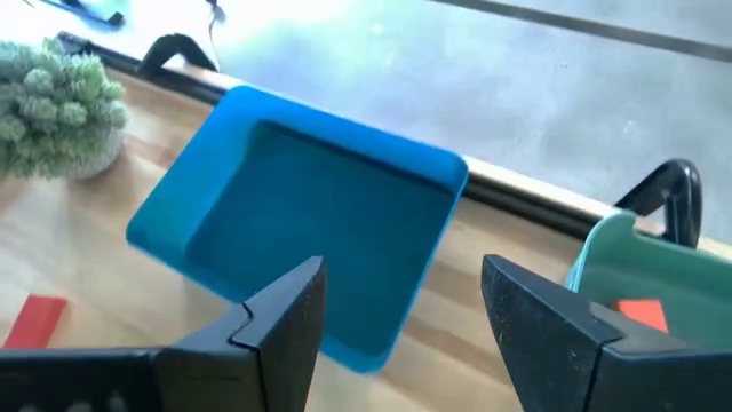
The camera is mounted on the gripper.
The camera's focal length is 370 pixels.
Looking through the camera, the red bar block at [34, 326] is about 13.8 inches away.
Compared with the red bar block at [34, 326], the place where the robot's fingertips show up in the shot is higher.
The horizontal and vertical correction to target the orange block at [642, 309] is 7.5 inches to the right and 4.4 inches down.
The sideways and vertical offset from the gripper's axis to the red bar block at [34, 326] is 13.0 inches to the left and 6.8 inches down.
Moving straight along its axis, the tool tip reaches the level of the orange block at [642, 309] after 5.3 inches.
